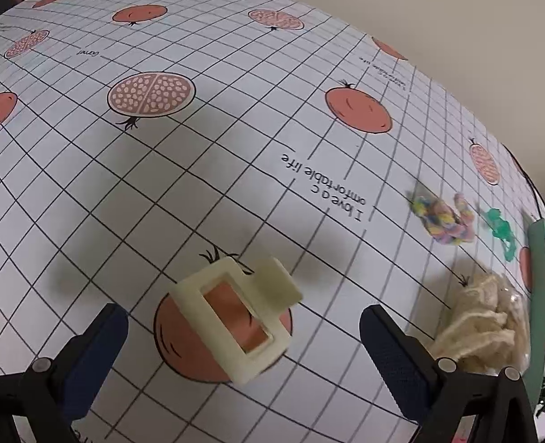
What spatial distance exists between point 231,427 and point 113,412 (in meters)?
0.062

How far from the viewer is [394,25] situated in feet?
1.135

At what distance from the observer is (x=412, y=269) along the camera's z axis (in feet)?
0.578

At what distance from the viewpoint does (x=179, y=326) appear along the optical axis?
0.127m

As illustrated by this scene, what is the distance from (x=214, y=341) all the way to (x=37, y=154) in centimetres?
18.2

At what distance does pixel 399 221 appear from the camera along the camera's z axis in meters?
0.190

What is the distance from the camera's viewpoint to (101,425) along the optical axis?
0.301 ft

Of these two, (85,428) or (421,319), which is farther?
(421,319)

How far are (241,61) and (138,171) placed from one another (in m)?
0.149

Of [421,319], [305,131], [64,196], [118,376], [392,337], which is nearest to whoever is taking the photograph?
[392,337]

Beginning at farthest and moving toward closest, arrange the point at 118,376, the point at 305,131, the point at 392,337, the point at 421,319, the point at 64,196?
the point at 305,131 > the point at 421,319 > the point at 64,196 > the point at 118,376 > the point at 392,337

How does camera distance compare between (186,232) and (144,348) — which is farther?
(186,232)

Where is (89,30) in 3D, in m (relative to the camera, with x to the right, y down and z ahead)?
(-0.209, -0.235, 0.215)

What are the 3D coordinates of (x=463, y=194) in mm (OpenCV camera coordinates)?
(195, -28, 230)

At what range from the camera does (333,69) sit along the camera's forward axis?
0.256 meters

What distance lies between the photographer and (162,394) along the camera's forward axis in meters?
0.110

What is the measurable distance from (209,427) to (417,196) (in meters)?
0.219

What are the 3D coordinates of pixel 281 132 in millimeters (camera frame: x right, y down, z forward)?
(8, -65, 196)

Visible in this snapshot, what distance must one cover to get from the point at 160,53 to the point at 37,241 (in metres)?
0.199

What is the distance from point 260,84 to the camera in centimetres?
21.6

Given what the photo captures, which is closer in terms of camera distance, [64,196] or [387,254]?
[64,196]

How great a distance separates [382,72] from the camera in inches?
11.23

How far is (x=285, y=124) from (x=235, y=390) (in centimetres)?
18.1
